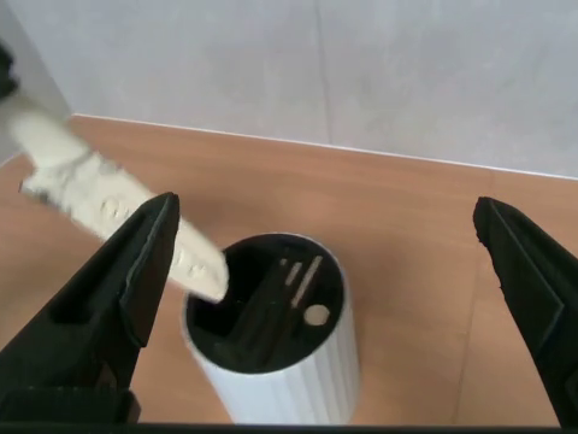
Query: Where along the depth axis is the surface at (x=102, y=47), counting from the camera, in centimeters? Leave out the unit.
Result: 90.8
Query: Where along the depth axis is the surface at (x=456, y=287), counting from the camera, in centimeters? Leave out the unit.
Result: 55.3
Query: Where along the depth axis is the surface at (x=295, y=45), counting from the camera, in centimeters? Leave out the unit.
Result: 68.0
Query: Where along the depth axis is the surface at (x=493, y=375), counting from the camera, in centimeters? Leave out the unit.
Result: 45.7
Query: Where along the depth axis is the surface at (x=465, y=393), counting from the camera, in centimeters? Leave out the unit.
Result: 44.9
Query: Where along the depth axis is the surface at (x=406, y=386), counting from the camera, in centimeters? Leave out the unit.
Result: 46.9
